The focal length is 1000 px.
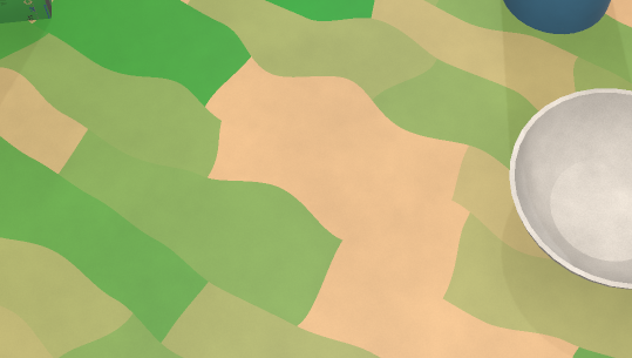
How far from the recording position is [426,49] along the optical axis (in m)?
0.655

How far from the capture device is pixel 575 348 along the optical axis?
55.9 cm

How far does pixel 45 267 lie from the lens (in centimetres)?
58.2

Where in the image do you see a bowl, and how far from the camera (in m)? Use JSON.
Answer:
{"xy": [622, 189], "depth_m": 0.602}

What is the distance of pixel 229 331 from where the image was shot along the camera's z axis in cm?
56.4

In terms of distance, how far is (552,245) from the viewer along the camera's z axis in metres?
0.573

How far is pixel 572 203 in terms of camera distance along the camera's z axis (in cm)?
59.8

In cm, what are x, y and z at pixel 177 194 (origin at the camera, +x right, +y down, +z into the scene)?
(-8.4, 0.9, 60.5)

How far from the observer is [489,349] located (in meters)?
0.559

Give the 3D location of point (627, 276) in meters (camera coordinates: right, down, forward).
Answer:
(0.178, 0.056, 0.564)

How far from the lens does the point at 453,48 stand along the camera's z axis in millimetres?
656
